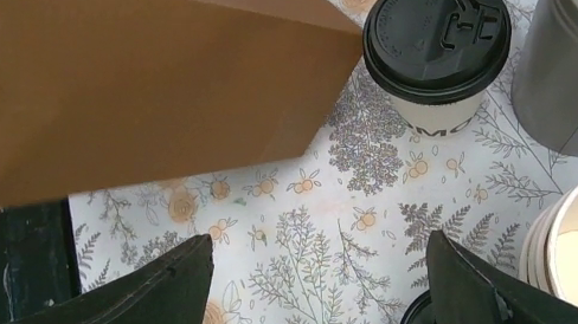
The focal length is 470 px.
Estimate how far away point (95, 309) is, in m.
0.086
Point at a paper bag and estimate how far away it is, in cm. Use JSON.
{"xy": [129, 44], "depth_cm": 18.2}
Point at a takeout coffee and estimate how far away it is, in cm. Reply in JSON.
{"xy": [437, 27], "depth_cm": 27.8}
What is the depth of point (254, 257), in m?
0.392
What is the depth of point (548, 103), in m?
0.307
